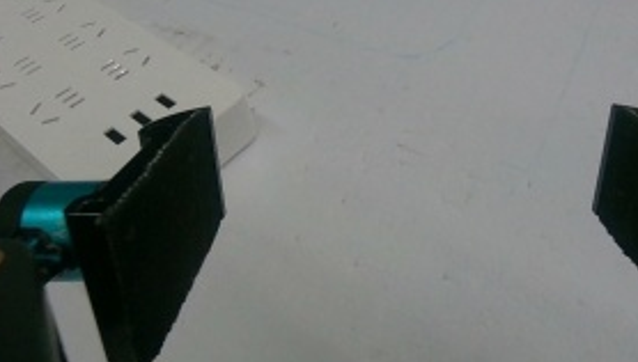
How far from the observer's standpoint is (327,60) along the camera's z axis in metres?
0.298

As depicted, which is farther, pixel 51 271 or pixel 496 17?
pixel 496 17

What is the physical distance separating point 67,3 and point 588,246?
31.4 centimetres

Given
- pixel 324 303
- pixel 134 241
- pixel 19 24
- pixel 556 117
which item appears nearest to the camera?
pixel 134 241

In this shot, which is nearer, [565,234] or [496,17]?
[565,234]

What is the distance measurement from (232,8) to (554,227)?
250 mm

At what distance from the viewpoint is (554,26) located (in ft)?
0.977

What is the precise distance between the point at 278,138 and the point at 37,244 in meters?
0.185

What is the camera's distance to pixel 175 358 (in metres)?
0.196

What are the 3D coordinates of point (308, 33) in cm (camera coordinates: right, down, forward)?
(-0.6, -9.4, 31.6)

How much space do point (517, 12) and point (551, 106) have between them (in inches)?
3.49

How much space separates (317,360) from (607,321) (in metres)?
0.112

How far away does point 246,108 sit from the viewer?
0.246 metres

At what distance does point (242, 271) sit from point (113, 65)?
0.431 ft

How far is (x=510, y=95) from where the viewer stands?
0.865 feet

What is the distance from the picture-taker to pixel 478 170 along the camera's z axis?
0.235m

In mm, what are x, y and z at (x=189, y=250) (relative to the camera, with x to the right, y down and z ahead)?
(-24, 13, 96)

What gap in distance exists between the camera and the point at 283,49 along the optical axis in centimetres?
30.8

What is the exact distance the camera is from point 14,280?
6.5 centimetres

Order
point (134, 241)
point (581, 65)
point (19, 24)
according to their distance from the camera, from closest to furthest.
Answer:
point (134, 241) < point (581, 65) < point (19, 24)

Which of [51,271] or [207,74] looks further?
[207,74]

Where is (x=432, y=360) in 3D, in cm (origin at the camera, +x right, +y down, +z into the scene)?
(4.2, 6.6, 18.3)

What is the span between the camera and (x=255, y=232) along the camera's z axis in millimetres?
227
